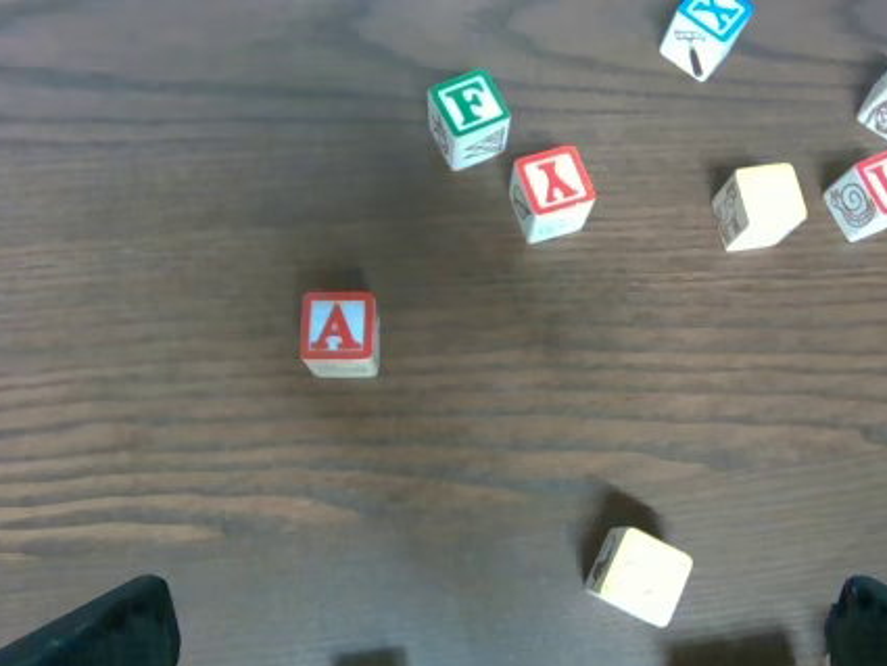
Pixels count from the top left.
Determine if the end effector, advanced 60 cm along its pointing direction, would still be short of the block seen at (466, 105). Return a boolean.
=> false
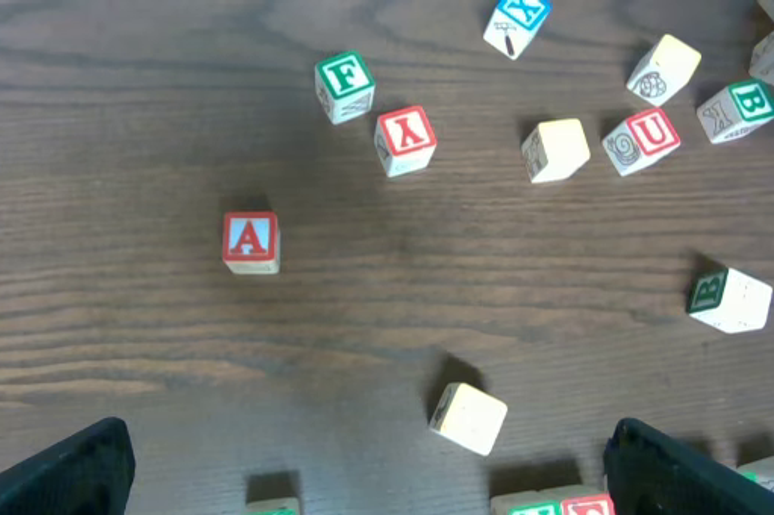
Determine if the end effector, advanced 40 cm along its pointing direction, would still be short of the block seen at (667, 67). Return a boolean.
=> false
